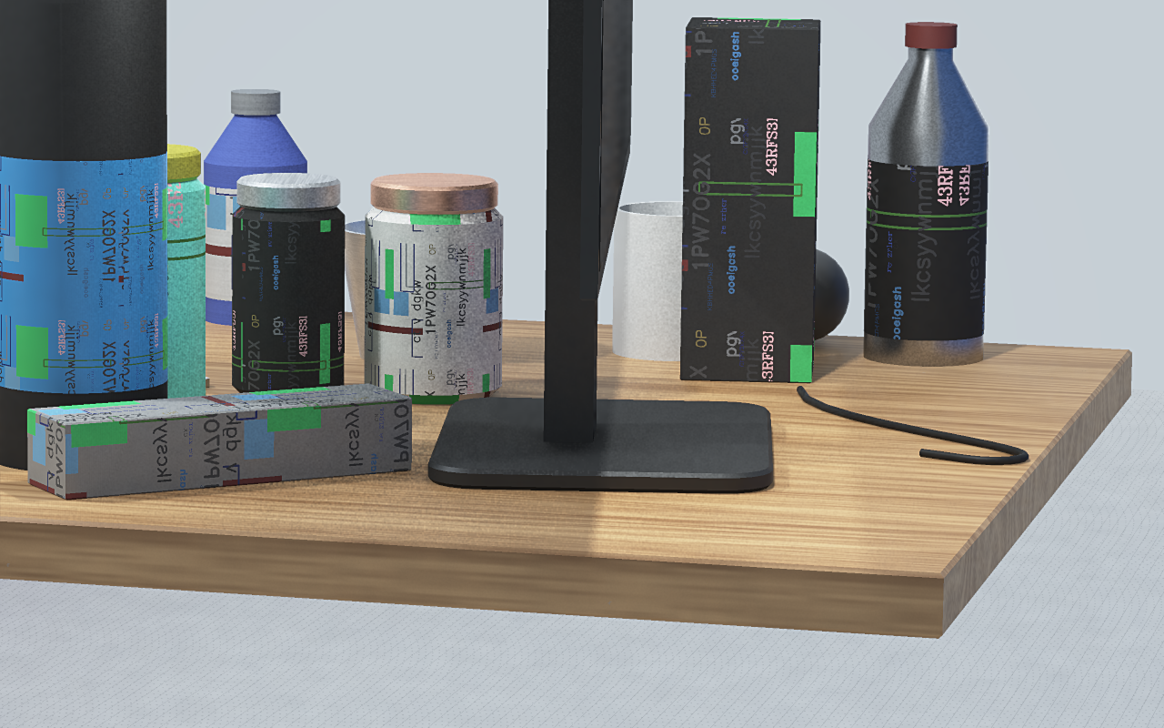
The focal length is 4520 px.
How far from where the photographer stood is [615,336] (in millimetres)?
2636

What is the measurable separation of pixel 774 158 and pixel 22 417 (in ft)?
1.633

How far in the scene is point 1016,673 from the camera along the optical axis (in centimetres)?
498.5

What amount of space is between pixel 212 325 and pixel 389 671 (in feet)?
7.414

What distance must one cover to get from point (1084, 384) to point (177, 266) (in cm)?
53.8

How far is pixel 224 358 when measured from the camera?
2.600 metres

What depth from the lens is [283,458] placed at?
221.6cm

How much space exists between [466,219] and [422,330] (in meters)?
0.065

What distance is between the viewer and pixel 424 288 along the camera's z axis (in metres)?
2.436

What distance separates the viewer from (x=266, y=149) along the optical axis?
271.7 cm

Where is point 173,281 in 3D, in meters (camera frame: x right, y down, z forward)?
(-0.212, -0.043, 2.340)

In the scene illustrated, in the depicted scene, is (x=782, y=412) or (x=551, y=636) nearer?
(x=782, y=412)

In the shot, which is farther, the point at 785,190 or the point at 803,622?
the point at 785,190

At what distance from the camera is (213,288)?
8.967 feet

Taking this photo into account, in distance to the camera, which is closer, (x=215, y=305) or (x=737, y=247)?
(x=737, y=247)

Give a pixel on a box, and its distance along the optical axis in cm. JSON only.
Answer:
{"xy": [218, 440], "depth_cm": 219.7}

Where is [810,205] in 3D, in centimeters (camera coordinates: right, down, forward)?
(12.8, -8.9, 252.3)

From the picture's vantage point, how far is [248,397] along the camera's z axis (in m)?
2.239
